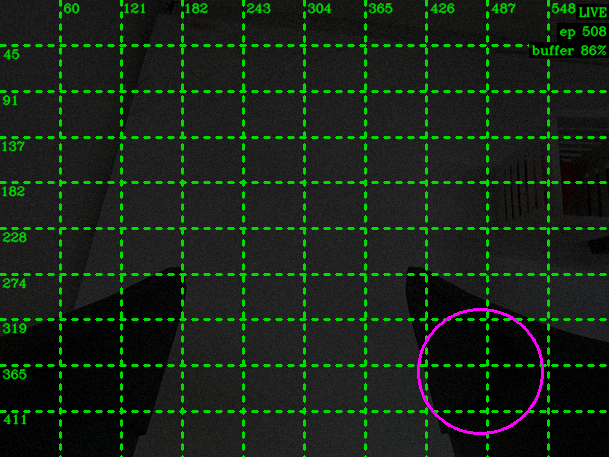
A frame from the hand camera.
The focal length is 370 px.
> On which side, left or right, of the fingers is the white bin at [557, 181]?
The side of the gripper that the white bin at [557, 181] is on is the right.
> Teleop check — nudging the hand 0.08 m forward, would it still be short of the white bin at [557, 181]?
Yes
